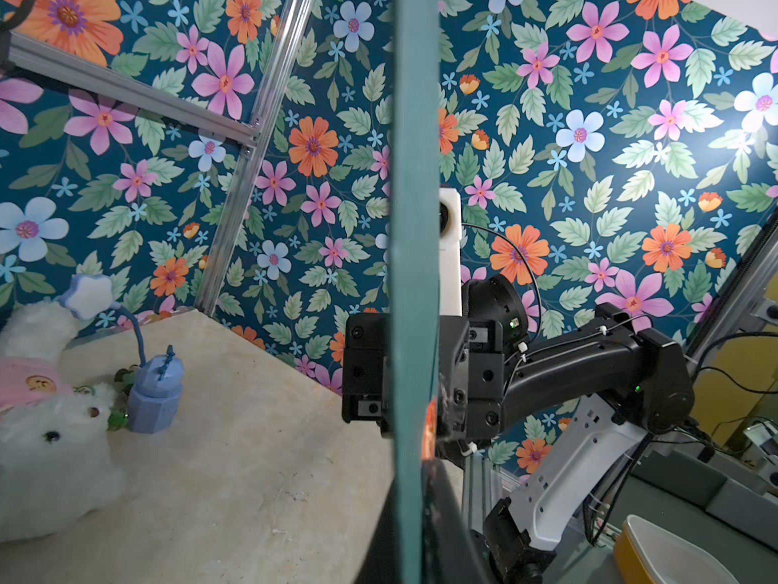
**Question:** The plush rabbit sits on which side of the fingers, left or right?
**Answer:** Left.

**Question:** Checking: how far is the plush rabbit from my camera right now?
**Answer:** 12.1 inches.

